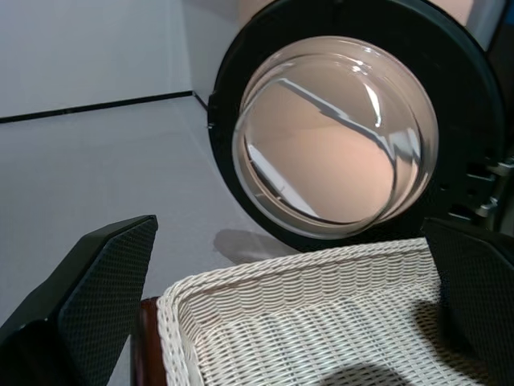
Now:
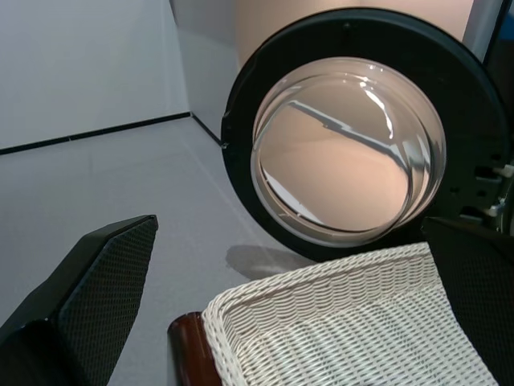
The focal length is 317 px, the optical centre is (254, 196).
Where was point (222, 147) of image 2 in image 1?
[209, 127]
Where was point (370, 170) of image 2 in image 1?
[357, 160]
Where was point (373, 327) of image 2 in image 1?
[342, 324]
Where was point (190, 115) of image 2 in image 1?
[192, 94]
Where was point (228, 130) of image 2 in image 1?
[214, 110]
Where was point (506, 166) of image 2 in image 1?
[500, 164]
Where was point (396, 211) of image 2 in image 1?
[380, 205]
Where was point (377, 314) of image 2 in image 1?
[349, 310]
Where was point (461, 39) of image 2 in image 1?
[464, 20]
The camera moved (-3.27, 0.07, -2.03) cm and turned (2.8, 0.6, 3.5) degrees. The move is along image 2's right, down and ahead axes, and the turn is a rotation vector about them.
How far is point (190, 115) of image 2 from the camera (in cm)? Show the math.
Match in image 1: (192, 94)
Lens distortion: small
Corrected for the turn = (192, 94) rotated by (-2.8, -0.6, -3.5) degrees = (184, 115)
Disparity in x = 184 − 190 = -6 px, too small to triangulate
Depth by eye ≈ 179.2 cm
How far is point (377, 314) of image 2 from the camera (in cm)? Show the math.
Match in image 1: (349, 310)
Lens distortion: small
Corrected for the turn = (349, 310) rotated by (-2.8, -0.6, -3.5) degrees = (354, 321)
Disparity in x = 354 − 377 = -23 px
Pixels from centre = 354 − 254 = 100 px
Depth = (focal length × move right − pixels from centre × move ahead) / disparity = (317 × (-3.27) − 100 × (-2.03)) / (-23) = (-1036.59 − (-203)) / (-23) = -833.59 / (-23) = 36.2 cm
